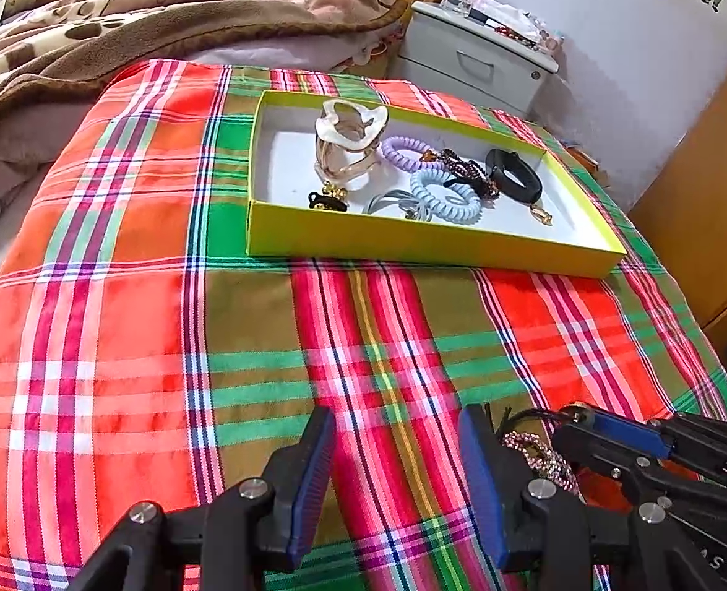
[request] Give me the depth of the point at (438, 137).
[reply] It's roughly 31.5 centimetres from the lens.
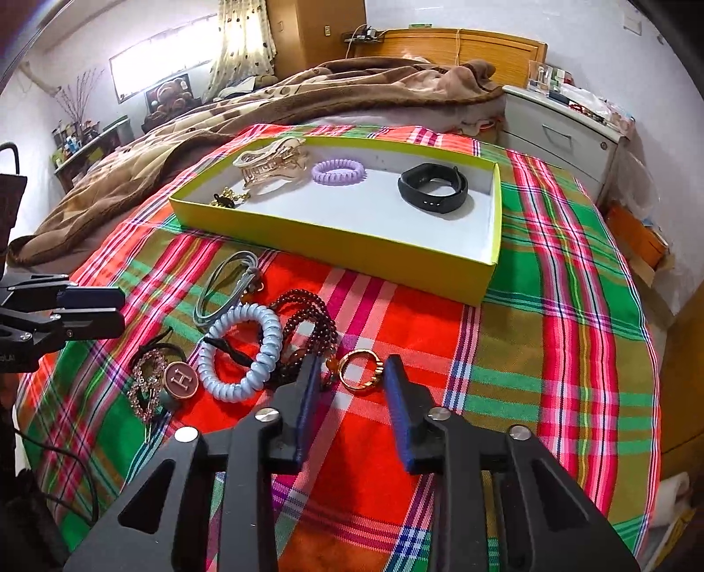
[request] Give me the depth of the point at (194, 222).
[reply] It's roughly 21.1 centimetres from the lens.
